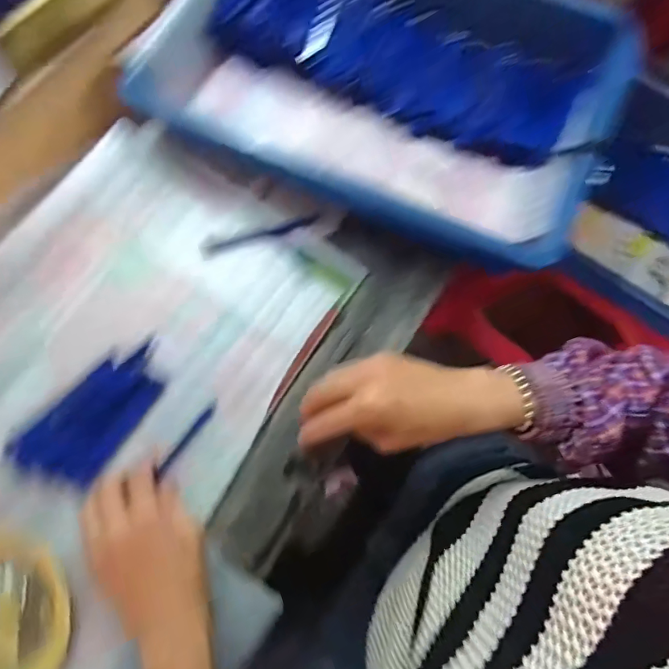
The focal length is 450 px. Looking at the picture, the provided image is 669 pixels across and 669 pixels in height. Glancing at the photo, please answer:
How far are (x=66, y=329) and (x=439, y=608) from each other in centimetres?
40.8

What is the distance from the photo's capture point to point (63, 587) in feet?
1.203

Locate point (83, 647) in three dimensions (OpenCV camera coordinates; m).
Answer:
(-0.204, 0.253, 0.362)

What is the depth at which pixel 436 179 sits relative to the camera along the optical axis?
0.481 meters

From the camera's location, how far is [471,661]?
0.300 metres

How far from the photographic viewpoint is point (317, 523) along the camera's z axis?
0.515m

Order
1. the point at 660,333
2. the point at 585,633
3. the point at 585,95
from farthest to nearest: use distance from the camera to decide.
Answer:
the point at 660,333, the point at 585,95, the point at 585,633

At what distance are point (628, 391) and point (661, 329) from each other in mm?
308

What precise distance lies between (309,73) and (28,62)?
273mm

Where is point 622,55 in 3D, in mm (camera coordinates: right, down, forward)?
(265, -260, 431)

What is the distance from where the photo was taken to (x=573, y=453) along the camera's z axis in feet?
1.139

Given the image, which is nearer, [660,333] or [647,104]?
[660,333]

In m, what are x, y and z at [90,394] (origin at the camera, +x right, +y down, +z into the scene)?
(-0.234, 0.057, 0.418)

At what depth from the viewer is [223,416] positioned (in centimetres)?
42.0

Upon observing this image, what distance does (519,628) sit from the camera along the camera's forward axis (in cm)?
28.1

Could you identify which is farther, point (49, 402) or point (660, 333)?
point (660, 333)

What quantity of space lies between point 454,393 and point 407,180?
0.263 m

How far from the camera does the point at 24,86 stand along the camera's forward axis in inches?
14.78

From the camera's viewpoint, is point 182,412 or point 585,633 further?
point 182,412

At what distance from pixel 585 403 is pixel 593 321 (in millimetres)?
441

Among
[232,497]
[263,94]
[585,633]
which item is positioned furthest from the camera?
[263,94]

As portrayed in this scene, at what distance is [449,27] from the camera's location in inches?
18.60

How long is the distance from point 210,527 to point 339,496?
0.571 feet
